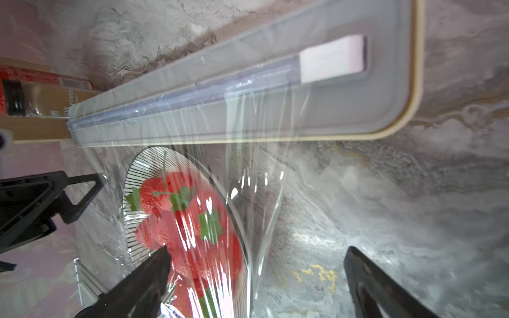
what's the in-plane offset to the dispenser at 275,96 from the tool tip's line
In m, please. 0.009 m to the right; 0.074 m up
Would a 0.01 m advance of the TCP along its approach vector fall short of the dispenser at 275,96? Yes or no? yes
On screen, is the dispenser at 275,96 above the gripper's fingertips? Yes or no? yes
